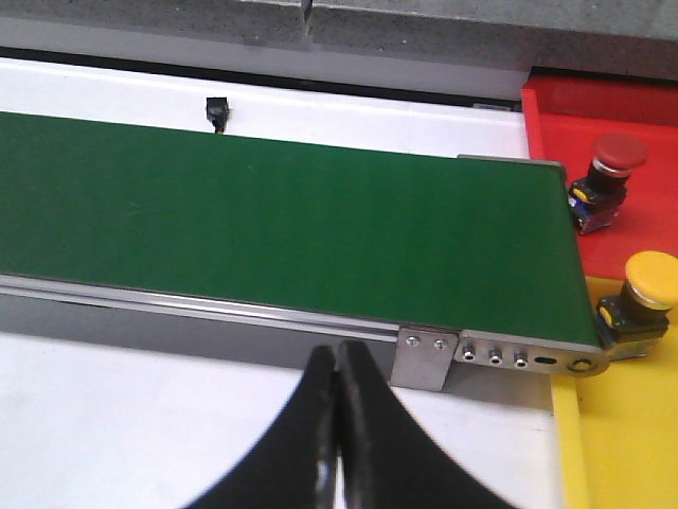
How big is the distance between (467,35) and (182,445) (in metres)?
0.412

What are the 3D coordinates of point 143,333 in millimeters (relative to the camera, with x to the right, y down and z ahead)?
(-124, 59, 338)

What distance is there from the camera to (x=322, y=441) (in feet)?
0.251

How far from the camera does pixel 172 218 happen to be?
341mm

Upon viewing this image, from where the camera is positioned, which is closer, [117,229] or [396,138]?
[117,229]

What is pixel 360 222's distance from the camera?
34.1 cm

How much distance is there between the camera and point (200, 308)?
304 mm

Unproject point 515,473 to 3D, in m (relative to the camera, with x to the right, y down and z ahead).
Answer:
(0.104, 0.134, 0.305)

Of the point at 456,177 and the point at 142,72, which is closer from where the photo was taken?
the point at 456,177

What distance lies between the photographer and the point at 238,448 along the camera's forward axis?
31.4 centimetres

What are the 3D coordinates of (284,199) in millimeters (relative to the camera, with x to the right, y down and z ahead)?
(-35, -29, 353)

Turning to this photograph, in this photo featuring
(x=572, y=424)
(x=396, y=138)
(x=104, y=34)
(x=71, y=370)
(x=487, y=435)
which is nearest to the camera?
(x=572, y=424)

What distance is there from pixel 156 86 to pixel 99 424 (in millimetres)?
365

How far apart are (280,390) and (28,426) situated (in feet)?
0.503

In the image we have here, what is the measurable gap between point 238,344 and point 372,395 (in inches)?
10.04

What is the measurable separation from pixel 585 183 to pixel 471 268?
0.505 feet

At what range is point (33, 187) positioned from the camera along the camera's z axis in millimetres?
357

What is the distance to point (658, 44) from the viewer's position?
45.9 cm

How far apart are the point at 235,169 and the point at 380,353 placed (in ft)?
0.543

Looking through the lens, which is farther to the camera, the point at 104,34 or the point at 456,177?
the point at 104,34

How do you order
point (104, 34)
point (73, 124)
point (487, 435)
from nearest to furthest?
point (487, 435)
point (73, 124)
point (104, 34)

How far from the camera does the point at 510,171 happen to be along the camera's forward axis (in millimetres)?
375

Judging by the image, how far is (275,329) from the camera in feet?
1.011
